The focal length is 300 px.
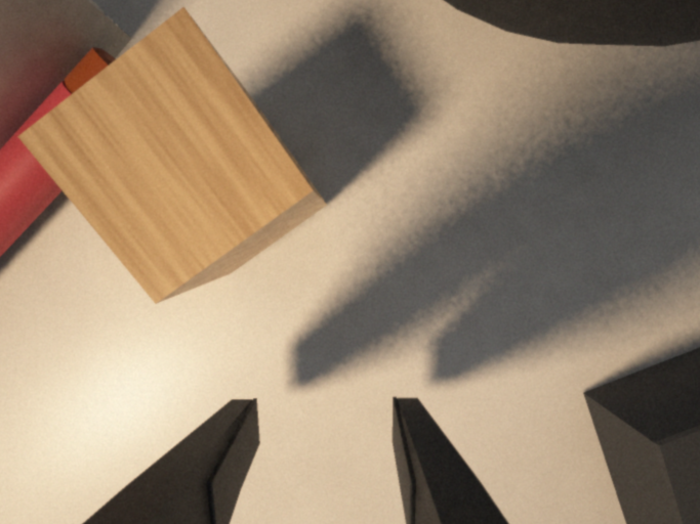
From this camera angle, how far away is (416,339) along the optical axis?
0.368 feet

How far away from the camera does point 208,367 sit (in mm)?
113

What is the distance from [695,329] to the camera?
112mm

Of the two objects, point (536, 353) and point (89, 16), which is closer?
point (89, 16)

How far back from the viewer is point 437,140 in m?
0.104

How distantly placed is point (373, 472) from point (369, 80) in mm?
146

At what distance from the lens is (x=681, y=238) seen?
0.108 meters

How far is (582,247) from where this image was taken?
0.108 meters

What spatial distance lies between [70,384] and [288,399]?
0.081 m

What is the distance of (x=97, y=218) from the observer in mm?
64

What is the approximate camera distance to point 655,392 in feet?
0.335

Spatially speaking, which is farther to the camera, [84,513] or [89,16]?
[84,513]

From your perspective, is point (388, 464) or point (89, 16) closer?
point (89, 16)

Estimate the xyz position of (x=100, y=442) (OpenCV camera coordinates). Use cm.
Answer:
(-9.5, 7.0, 11.6)

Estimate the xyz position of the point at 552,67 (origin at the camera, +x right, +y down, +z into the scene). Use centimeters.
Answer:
(6.9, -6.6, 10.1)

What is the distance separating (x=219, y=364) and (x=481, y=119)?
12.9cm

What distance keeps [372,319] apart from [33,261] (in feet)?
0.400

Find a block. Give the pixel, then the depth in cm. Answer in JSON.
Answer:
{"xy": [173, 163], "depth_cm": 6.3}
